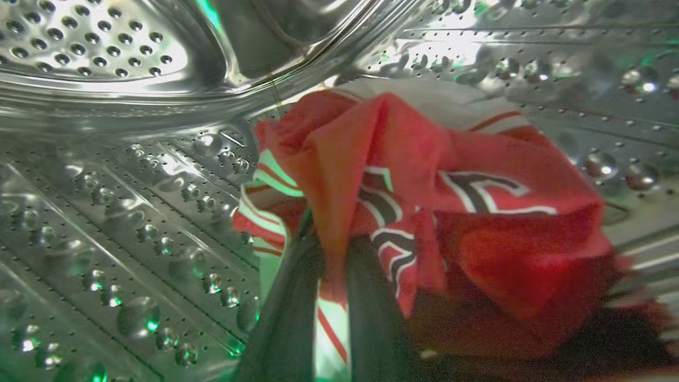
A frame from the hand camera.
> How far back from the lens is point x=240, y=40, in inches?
about 9.9 inches
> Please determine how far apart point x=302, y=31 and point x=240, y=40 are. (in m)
about 0.061 metres
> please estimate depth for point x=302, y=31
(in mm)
about 262 millimetres
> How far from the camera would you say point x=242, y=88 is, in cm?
about 28.2 centimetres
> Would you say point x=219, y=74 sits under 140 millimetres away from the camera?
no
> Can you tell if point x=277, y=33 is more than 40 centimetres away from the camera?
no
